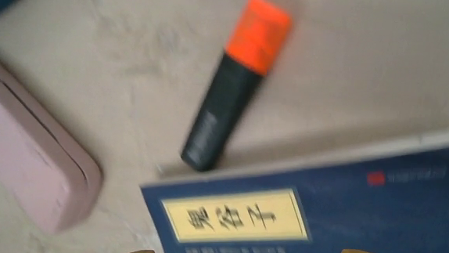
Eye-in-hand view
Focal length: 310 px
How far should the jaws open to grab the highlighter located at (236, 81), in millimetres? approx. 25 millimetres
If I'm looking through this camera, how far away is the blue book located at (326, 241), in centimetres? approx. 16.6 centimetres
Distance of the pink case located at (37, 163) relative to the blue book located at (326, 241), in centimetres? approx. 21.5 centimetres
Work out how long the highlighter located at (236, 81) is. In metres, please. approx. 0.105 metres
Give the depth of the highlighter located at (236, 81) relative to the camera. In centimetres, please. approx. 17.0 centimetres
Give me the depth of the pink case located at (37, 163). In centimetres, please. approx. 23.1 centimetres
